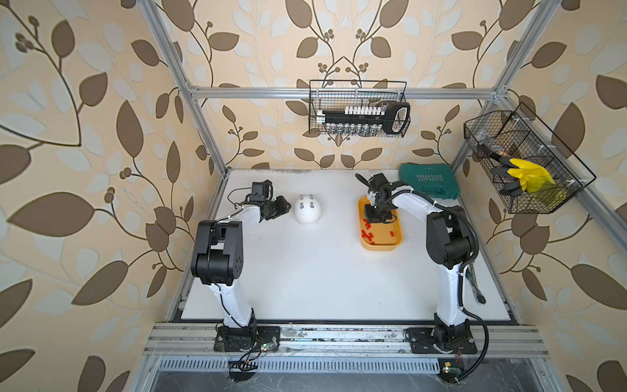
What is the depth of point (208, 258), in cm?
47.5
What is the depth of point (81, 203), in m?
0.551
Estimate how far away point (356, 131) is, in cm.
90.4
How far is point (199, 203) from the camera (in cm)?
100.4
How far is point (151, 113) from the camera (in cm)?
77.2
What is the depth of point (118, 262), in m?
0.648
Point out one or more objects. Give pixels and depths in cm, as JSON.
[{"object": "socket set rail black", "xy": [371, 120], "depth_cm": 84.8}]
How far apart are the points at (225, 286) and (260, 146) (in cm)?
74.8
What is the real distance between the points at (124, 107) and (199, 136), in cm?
40.4
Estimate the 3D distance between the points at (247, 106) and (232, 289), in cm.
73.9
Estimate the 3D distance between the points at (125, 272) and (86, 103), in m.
0.444
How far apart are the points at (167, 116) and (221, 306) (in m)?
0.671
